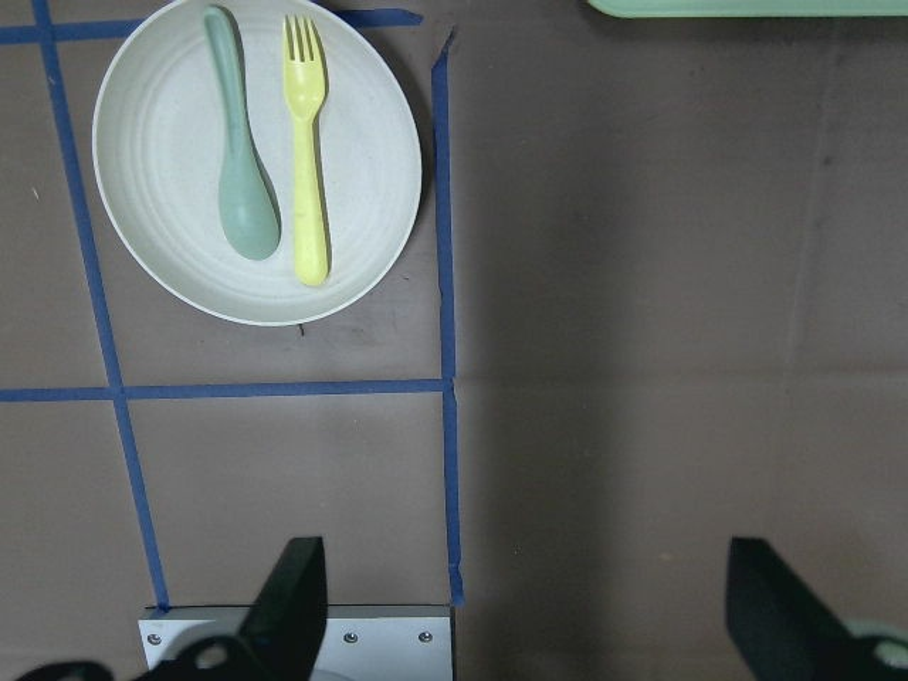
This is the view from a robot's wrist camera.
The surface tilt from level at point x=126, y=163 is 23 deg.
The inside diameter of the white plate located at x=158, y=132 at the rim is 199 millimetres.
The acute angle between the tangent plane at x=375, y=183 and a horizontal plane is 16 deg.
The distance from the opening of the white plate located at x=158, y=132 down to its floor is 22 millimetres.
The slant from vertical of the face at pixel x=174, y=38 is 50 deg.
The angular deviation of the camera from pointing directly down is 18 deg.
